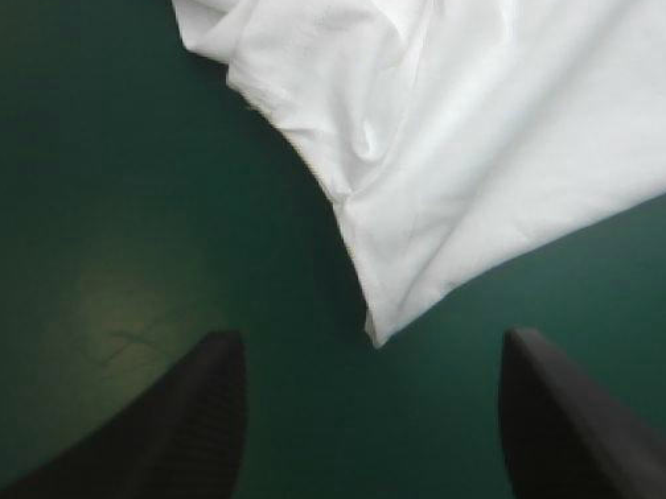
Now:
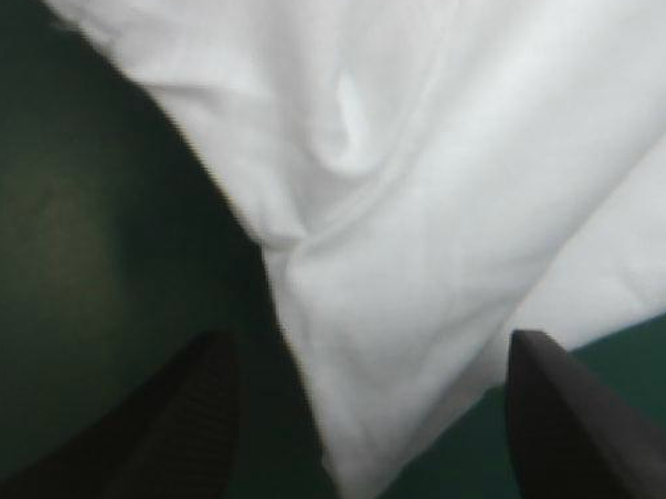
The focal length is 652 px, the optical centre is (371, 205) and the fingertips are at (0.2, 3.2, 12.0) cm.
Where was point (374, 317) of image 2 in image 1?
[383, 226]
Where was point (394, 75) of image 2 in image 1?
[387, 118]
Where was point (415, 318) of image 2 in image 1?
[402, 226]
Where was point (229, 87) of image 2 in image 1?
[318, 129]
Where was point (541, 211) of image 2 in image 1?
[457, 177]
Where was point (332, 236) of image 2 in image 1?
[363, 191]
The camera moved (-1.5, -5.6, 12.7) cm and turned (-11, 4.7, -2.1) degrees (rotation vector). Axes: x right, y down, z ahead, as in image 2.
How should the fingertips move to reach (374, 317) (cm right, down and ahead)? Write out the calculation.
In image 1: (383, 226)
Lens distortion: small
Without the rotation = (383, 226) rotated by (11, -4.7, 2.1) degrees = (331, 99)
Disparity in y = 99 − 317 = -218 px
Pixels from centre = 99 − 205 = -106 px
Depth = (focal length × move down − pixels from centre × move ahead) ÷ disparity = (652 × (-5.6) − (-106) × 12.7) ÷ (-218) = (-3651.2 − (-1346.2)) ÷ (-218) = -2305 ÷ (-218) = 10.6 cm
Right of the camera = (x − centre x) × depth ÷ focal length = (374 − 371) × 10.6 ÷ 652 = 0.0 cm
Down from the camera = (y − centre y) × depth ÷ focal length = (317 − 205) × 10.6 ÷ 652 = 1.8 cm
From the fingertips = (right, down, depth) − fingertips = (0.0, 1.8, 10.6) − (0.2, 3.2, 12.0) = (-0.2, -1.4, -1.4) cm
Between the fingers? maybe
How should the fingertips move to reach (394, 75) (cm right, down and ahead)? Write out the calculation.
In image 1: (387, 118)
Lens distortion: small
Without the rotation = (387, 118) rotated by (11, -4.7, 2.1) degrees = (339, -15)
Disparity in y = -15 − 75 = -90 px
Pixels from centre = -15 − 205 = -220 px
Depth = (focal length × move down − pixels from centre × move ahead) ÷ disparity = (652 × (-5.6) − (-220) × 12.7) ÷ (-90) = (-3651.2 − (-2794)) ÷ (-90) = -857.2 ÷ (-90) = 9.5 cm
Right of the camera = (x − centre x) × depth ÷ focal length = (394 − 371) × 9.5 ÷ 652 = 0.3 cm
Down from the camera = (y − centre y) × depth ÷ focal length = (75 − 205) × 9.5 ÷ 652 = -1.9 cm
From the fingertips = (right, down, depth) − fingertips = (0.3, -1.9, 9.5) − (0.2, 3.2, 12.0) = (0.1, -5.1, -2.5) cm
Between the fingers? no
